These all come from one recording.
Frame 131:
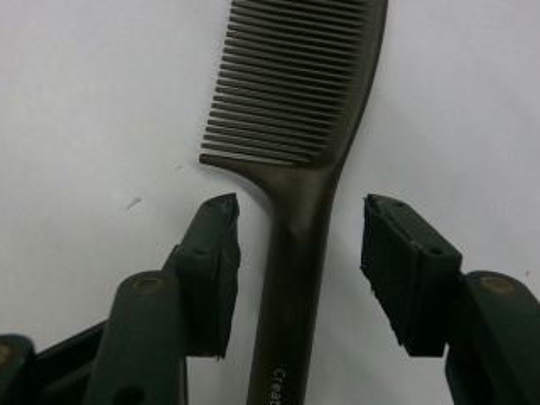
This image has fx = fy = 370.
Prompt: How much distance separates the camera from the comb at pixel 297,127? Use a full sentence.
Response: In this image, the depth of the comb at pixel 297,127 is roughly 10.0 cm.

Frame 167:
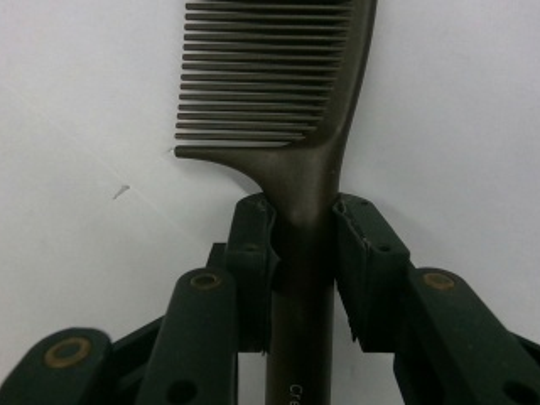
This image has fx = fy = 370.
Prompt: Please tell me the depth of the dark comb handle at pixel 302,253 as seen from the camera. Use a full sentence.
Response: From the lens, the dark comb handle at pixel 302,253 is about 8.5 cm away.

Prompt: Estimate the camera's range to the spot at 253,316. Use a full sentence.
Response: The spot at 253,316 appears at a camera distance of 7.2 cm.

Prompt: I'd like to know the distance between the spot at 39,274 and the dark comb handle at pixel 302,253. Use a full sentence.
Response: Going straight from the spot at 39,274 to the dark comb handle at pixel 302,253 covers 8.2 cm.

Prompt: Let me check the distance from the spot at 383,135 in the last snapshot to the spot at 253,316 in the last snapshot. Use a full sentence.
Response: The distance from the spot at 383,135 in the last snapshot to the spot at 253,316 in the last snapshot is 6.8 cm.

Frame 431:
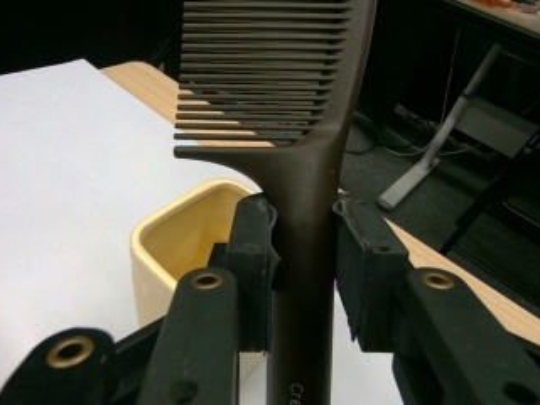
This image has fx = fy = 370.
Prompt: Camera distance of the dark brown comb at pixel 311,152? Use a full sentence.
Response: The dark brown comb at pixel 311,152 appears at a camera distance of 9.3 cm.

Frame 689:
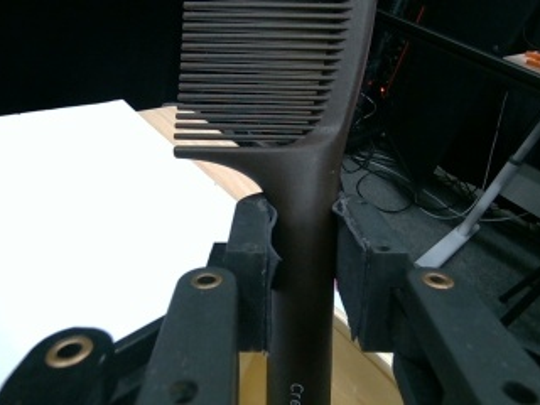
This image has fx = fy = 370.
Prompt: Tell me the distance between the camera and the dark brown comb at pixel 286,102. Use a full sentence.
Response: The dark brown comb at pixel 286,102 lies at roughly 9.2 cm from the camera.

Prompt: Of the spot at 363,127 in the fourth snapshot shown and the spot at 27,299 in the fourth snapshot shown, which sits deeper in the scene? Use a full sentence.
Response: Looking at the spot at 363,127 in the fourth snapshot shown and the spot at 27,299 in the fourth snapshot shown, the one further back is the spot at 363,127 in the fourth snapshot shown.

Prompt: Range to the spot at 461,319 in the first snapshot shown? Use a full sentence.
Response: Relative to the camera, the spot at 461,319 in the first snapshot shown sits at a depth of 6.6 cm.

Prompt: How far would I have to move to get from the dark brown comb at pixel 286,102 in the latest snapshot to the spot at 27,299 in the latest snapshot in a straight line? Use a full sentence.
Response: In the real scene, the dark brown comb at pixel 286,102 in the latest snapshot and the spot at 27,299 in the latest snapshot are separated by 24.0 cm, point to point.

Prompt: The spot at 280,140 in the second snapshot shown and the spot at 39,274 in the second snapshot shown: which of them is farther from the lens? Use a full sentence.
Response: Of the spot at 280,140 in the second snapshot shown and the spot at 39,274 in the second snapshot shown, the camera is farther from the spot at 39,274 in the second snapshot shown.

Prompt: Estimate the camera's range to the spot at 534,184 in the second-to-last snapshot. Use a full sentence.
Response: The spot at 534,184 in the second-to-last snapshot is at a depth of 92.0 cm.

